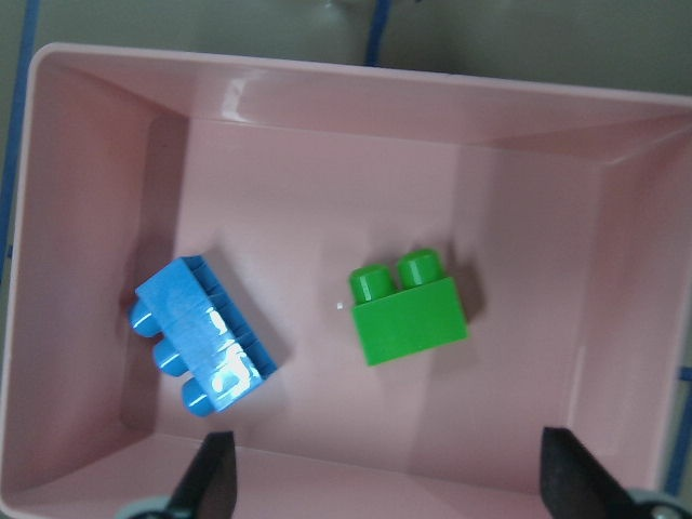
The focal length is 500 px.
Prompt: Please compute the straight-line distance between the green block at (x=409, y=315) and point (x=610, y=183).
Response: 14.7 centimeters

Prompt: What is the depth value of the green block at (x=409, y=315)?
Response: 30.2 centimeters

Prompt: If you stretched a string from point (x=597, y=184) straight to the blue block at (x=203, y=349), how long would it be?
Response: 26.9 centimeters

